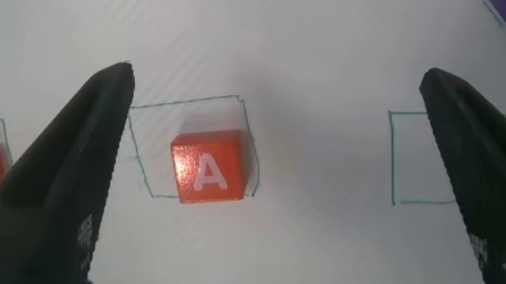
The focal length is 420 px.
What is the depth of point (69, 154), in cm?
9.0
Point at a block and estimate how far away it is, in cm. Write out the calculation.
Location: (206, 152)
Edges: (206, 133), (210, 201)
Span in pixels = √((210 - 206)² + (201 - 133)²) = 68 px
Physical span ≈ 3.1 cm
Depth = focal length × physical span / span in pixels = 420 × 3.1 / 68 = 19.1 cm
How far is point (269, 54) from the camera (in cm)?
18.8
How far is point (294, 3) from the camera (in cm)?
18.2
